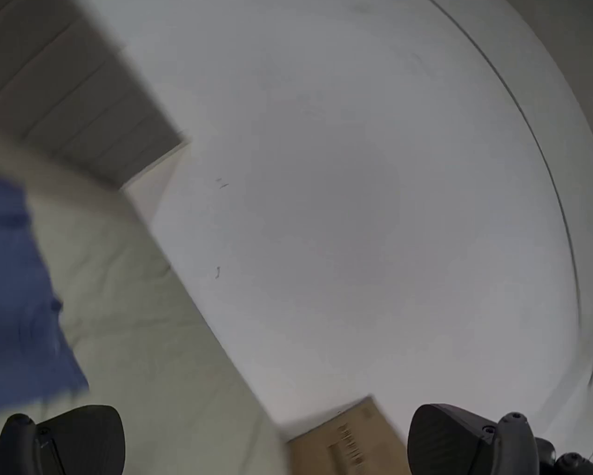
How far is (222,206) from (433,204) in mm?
1037

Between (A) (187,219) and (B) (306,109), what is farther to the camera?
(B) (306,109)

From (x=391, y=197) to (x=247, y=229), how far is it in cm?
69.8

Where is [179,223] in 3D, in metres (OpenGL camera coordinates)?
(-0.506, 0.072, -1.089)

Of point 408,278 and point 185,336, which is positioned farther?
point 408,278

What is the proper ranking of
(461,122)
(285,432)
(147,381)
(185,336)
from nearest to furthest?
(147,381)
(185,336)
(285,432)
(461,122)

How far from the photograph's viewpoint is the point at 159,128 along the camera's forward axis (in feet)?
2.765

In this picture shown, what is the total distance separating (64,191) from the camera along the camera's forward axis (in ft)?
1.633

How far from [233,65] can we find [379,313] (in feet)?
4.705

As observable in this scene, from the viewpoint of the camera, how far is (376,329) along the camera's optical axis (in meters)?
1.177

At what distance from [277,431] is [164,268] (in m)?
0.959

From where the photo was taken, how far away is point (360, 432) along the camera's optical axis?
3.098 feet

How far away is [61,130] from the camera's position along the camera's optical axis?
50.4cm

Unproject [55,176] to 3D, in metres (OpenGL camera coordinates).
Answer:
(-0.599, 0.191, -0.481)

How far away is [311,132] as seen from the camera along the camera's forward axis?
1.214 meters

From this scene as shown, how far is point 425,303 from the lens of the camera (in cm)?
122.1

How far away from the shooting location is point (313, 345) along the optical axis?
113.0 centimetres

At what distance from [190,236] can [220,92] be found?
28.89 inches

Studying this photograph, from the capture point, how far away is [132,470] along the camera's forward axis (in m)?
0.237

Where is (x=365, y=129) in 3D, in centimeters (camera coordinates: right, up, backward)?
(34.7, 54.4, -125.4)

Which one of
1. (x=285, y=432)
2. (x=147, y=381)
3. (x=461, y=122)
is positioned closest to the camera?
(x=147, y=381)

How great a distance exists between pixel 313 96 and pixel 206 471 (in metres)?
1.510

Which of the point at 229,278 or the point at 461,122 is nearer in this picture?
the point at 229,278
